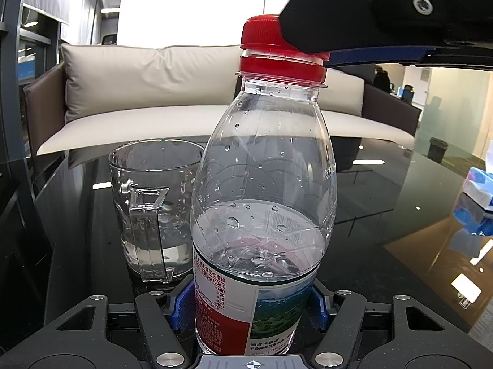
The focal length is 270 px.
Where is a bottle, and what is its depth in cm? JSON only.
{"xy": [264, 194], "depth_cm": 9.2}
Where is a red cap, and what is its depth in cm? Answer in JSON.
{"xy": [262, 33], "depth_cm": 7.7}
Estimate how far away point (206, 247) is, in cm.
10.5
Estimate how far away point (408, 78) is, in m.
3.718
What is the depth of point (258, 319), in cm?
11.1
